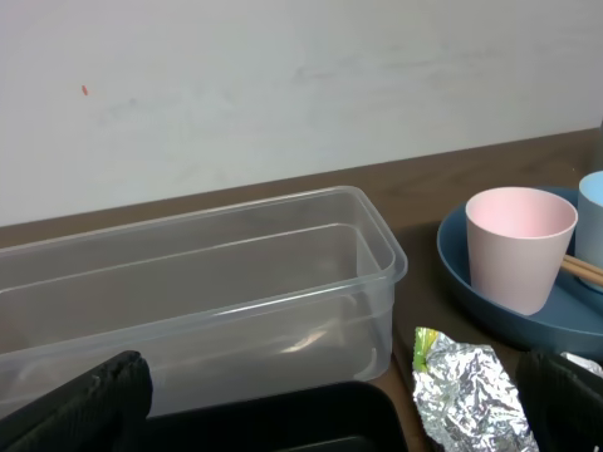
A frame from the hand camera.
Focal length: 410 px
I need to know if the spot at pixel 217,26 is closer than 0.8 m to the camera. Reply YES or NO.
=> YES.
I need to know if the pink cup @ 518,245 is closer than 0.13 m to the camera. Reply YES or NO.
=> NO.
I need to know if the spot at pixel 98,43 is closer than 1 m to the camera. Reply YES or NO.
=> YES.
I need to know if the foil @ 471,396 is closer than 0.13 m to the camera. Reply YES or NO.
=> NO.
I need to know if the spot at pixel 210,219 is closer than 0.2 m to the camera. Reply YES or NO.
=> NO.
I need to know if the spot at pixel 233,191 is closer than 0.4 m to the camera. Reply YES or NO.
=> NO.
